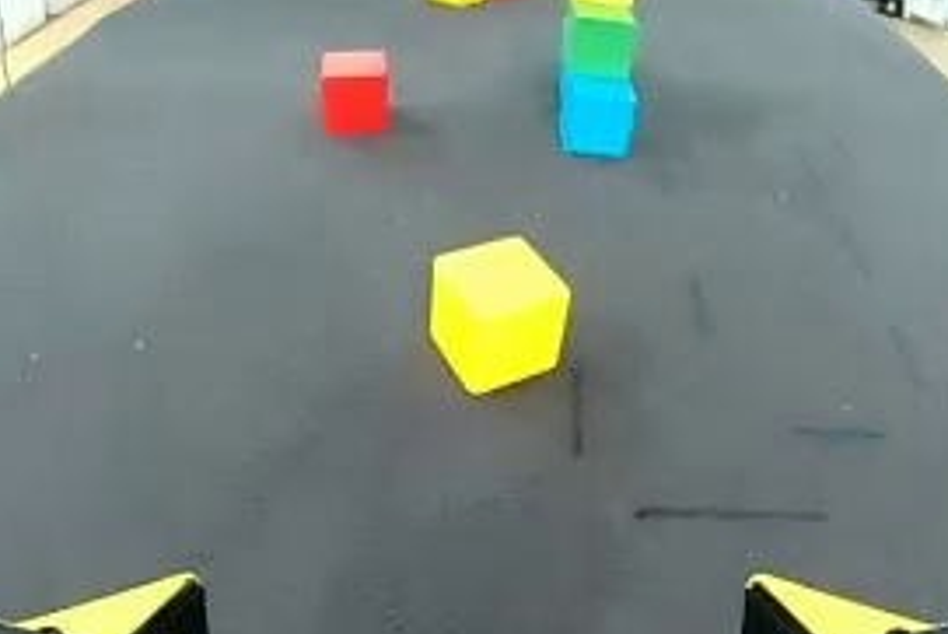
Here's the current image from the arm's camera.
If objects in the photo were listed from top to bottom, which of the yellow cube at 498,299 or the red cube at 358,75 would come earlier?
Answer:
The red cube
Does the red cube at 358,75 fail to be nearer the lens than the yellow cube at 498,299?
Answer:
Yes
Which side of the red cube at 358,75, right or left from the camera's view, can a gripper come in from sideways with no risk of bumping the blue cube at 599,106?
Answer:
Left
When rendering a z-buffer whose values increase with distance from the camera, which has the smaller value, the yellow cube at 498,299 or the red cube at 358,75?
Answer:
The yellow cube
If the image were flipped so that up becomes down, which side of the red cube at 358,75 would the blue cube at 599,106 be on, left or right?
Answer:
Right
